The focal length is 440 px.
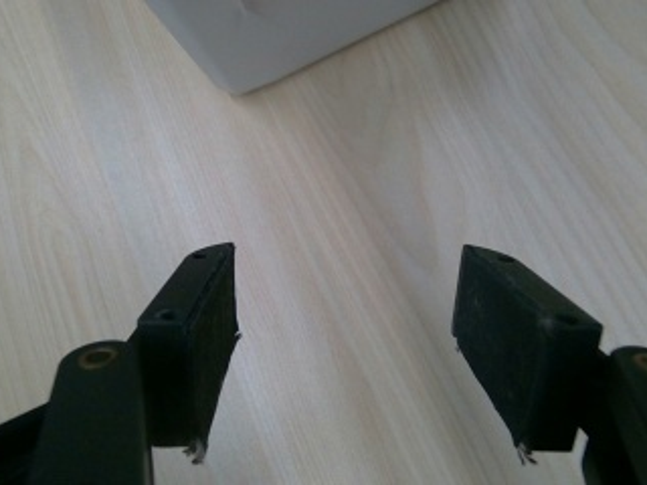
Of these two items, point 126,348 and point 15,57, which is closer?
point 126,348

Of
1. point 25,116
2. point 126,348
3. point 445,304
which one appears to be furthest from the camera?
point 25,116

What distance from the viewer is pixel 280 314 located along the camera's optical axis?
0.208 meters

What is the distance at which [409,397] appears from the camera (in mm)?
200

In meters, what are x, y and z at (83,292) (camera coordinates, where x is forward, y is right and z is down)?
(0.217, -0.122, 0.025)

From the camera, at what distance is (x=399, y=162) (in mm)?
211

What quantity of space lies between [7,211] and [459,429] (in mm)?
251

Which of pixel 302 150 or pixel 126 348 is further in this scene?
pixel 302 150

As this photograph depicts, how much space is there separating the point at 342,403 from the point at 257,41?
0.162m

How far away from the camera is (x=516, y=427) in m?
0.078

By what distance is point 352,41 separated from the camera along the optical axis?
211 mm

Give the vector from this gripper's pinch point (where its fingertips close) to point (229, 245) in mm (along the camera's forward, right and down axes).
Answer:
(-8, -26, -6)

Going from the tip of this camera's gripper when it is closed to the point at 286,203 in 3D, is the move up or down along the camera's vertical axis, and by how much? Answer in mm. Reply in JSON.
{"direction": "up", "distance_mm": 26}

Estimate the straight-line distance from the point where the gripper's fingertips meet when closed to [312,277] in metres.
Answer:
0.097

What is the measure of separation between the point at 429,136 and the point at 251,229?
0.096 metres

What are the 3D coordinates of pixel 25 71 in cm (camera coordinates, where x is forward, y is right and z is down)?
(23.2, -16.4, -9.4)

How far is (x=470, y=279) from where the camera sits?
9.8 centimetres

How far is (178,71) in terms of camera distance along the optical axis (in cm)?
22.5

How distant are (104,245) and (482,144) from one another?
192 millimetres

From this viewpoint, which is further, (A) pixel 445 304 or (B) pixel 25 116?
(B) pixel 25 116

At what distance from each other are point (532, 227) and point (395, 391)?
97mm

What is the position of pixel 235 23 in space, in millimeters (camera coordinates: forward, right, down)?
(161, -33, -82)

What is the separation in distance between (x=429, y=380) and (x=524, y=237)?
78 mm

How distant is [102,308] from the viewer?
215 mm

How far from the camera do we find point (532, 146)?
20.7cm

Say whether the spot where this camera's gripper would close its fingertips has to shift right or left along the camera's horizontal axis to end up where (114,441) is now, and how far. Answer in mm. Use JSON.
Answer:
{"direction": "left", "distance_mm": 28}

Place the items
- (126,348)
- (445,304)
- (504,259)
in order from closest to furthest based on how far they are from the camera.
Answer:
(126,348) < (504,259) < (445,304)
